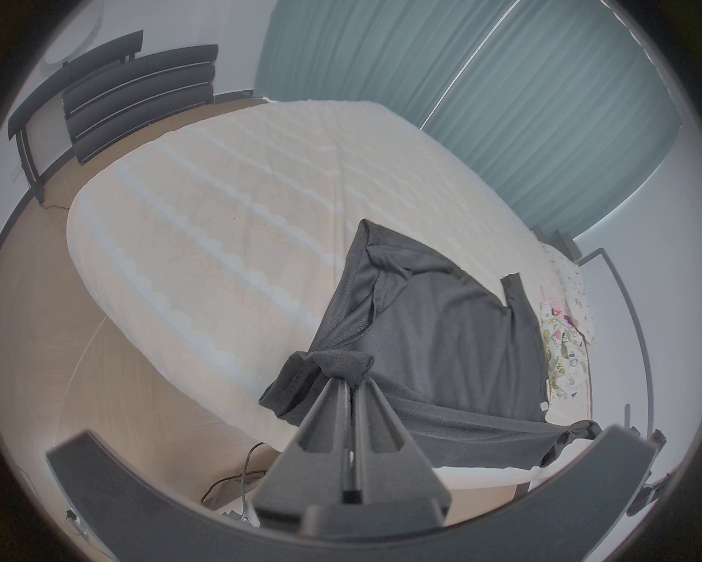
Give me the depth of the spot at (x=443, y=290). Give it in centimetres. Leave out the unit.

27.3

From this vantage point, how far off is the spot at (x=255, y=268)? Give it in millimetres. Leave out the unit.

181

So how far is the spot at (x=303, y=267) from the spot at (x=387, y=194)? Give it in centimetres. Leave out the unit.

24.3

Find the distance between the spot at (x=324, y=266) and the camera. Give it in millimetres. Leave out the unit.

216

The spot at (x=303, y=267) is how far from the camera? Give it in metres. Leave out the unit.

0.204

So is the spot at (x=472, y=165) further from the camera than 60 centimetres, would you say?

yes

